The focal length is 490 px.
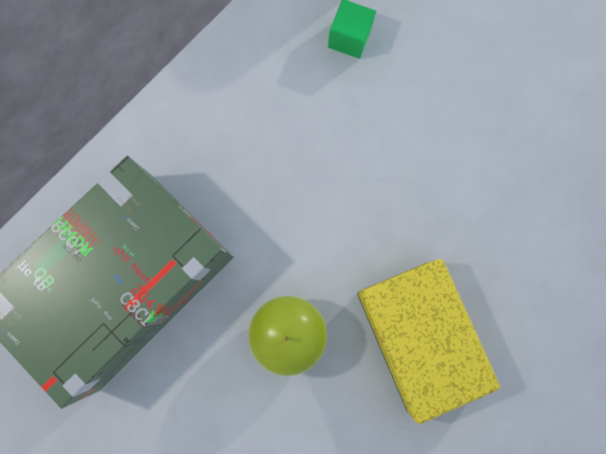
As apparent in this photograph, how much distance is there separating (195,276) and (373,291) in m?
0.141

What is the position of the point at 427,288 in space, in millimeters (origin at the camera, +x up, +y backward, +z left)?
(-50, -395, -101)

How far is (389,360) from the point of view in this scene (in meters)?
0.391

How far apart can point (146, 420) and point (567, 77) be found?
0.489m

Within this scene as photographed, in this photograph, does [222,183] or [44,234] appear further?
[222,183]

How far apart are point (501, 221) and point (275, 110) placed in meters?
0.229

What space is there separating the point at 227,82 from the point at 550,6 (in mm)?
317

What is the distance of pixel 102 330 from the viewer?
0.356 m

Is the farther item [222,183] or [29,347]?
[222,183]

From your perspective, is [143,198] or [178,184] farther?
[178,184]

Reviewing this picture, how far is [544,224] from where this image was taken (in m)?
0.439

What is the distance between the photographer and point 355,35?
428 millimetres

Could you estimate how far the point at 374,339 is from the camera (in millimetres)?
424

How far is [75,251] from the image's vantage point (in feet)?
1.196

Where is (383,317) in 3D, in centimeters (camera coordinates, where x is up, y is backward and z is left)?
(-7.2, -39.2, -6.5)

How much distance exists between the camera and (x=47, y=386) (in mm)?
351

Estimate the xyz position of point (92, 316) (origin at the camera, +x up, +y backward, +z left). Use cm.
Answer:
(-6.5, -35.8, 15.4)

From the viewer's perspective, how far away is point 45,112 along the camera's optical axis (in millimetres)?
891

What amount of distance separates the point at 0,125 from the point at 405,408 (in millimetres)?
795

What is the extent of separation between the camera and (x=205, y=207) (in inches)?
17.30

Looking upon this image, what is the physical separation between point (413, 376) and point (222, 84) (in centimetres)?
30.7
